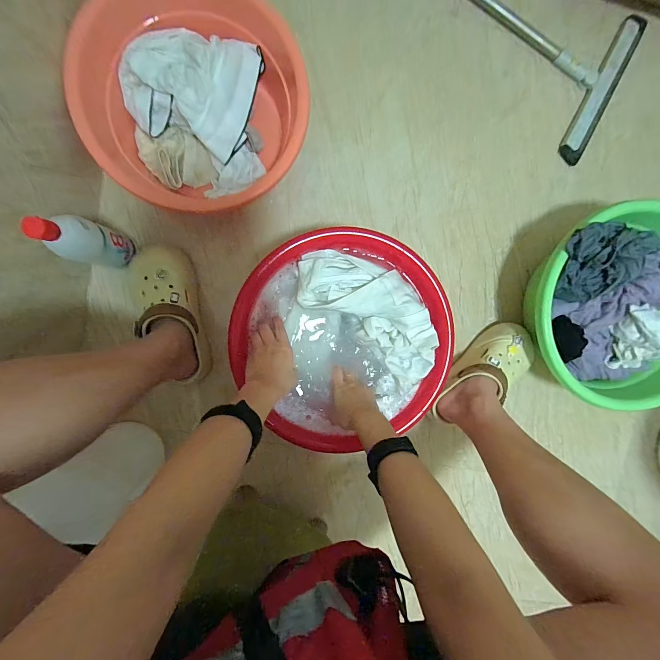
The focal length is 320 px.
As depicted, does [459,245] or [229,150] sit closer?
[229,150]

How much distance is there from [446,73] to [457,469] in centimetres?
80.3

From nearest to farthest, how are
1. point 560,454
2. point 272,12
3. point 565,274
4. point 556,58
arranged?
point 272,12
point 565,274
point 556,58
point 560,454

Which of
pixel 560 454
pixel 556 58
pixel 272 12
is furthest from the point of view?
pixel 560 454

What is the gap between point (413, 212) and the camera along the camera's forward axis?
2.117 feet

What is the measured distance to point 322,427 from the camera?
555mm

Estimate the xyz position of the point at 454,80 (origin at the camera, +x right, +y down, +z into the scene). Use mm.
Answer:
(238, -479, 618)

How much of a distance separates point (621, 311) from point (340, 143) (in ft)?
1.944

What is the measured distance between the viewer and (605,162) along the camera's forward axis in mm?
651

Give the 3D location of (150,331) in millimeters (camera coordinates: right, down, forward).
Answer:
(-306, 3, 548)

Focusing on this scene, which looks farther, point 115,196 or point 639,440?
point 639,440

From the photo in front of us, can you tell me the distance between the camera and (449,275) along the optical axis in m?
0.662

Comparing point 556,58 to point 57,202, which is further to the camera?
point 556,58

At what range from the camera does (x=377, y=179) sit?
0.632 m

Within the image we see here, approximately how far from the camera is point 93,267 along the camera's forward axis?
0.576 m

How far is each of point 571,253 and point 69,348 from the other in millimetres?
869

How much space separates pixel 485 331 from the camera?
659 mm

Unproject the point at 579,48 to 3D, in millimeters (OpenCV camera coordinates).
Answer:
(479, -542, 620)

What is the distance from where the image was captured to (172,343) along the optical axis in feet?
1.799

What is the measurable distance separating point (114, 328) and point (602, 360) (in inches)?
36.53

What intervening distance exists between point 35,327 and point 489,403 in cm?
75.3

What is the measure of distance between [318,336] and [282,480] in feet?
1.141

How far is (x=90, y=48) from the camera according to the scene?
1.515 ft
